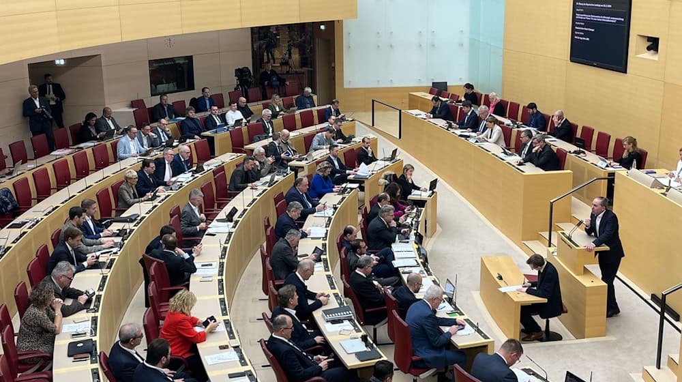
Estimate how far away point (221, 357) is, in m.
7.219
